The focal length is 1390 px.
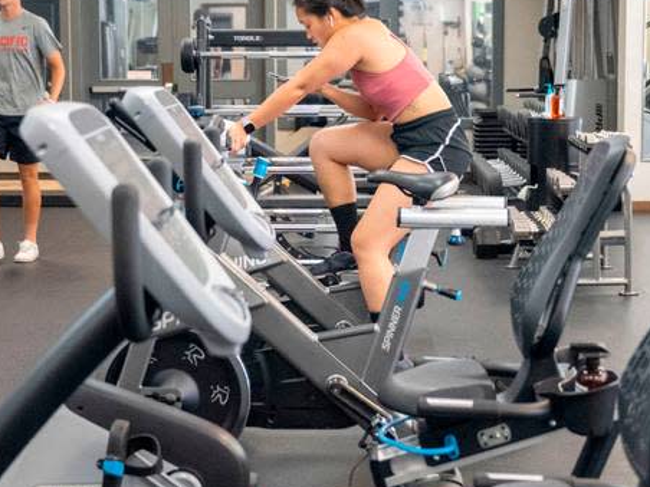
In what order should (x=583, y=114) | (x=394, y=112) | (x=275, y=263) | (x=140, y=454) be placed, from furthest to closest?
(x=583, y=114), (x=394, y=112), (x=275, y=263), (x=140, y=454)

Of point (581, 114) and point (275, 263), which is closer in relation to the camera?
point (275, 263)

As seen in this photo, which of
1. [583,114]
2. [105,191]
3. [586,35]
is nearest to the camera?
[105,191]

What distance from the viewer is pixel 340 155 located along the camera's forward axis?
5196mm

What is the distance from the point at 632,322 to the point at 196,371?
10.2ft

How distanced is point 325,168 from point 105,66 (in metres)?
7.72

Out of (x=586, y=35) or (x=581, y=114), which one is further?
(x=581, y=114)

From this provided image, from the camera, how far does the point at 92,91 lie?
41.3ft

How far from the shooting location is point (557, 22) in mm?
9398

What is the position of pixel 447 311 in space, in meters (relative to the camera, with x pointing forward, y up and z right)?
(6.17, -0.30, 0.54)

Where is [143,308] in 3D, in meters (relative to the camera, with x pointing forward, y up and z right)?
(1.52, -0.07, -0.20)

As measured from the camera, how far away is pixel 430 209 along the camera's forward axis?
296cm

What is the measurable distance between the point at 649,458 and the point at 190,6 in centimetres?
1121

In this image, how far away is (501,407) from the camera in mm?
2685

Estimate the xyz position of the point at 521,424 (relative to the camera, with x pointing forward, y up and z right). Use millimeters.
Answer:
(2760, -356, 386)

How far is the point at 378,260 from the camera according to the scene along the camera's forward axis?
461 cm

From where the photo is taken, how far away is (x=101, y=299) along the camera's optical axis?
173cm

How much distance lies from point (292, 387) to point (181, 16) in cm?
951

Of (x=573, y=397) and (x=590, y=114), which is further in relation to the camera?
(x=590, y=114)

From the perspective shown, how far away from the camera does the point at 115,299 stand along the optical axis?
155 cm

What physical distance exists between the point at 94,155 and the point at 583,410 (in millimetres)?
1395

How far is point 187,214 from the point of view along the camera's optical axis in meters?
2.37

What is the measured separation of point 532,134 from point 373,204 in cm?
280
